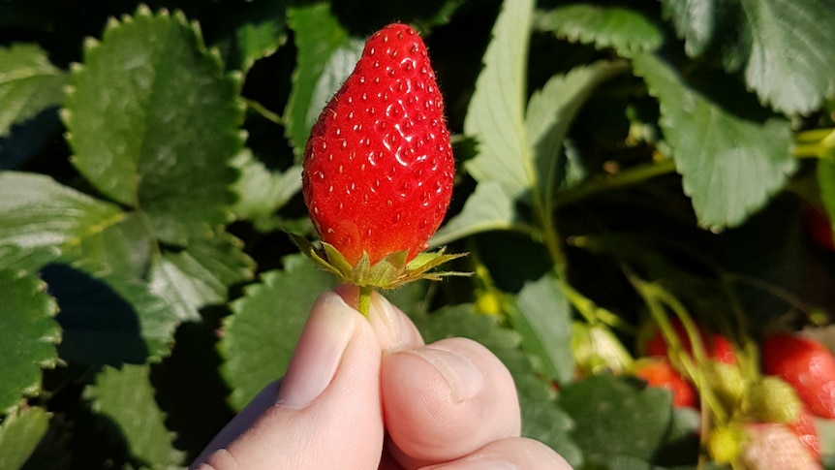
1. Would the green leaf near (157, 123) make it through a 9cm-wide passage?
yep
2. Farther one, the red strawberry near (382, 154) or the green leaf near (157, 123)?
the green leaf
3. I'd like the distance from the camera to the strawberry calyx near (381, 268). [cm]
17.8cm
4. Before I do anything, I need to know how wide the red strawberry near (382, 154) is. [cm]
2.6cm
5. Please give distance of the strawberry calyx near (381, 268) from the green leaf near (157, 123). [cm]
10.8cm
